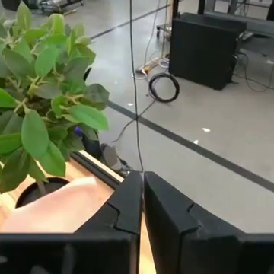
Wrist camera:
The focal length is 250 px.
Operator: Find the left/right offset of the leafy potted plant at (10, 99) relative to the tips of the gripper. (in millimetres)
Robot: left: 119 millimetres
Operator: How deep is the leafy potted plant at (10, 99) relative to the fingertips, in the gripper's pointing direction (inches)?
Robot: approximately 5.6 inches
